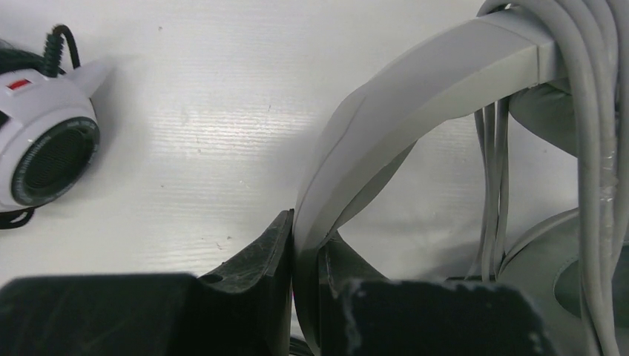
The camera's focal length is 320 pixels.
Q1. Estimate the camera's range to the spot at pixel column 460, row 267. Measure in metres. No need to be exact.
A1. 0.30 m

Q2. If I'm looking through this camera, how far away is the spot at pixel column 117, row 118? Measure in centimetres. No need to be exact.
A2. 26 cm

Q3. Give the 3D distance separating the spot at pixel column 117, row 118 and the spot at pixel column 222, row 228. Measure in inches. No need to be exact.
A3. 5 in

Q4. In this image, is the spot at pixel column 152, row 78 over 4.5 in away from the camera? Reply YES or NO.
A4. YES

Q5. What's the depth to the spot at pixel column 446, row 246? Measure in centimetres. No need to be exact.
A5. 30 cm

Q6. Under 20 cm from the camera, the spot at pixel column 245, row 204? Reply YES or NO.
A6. NO

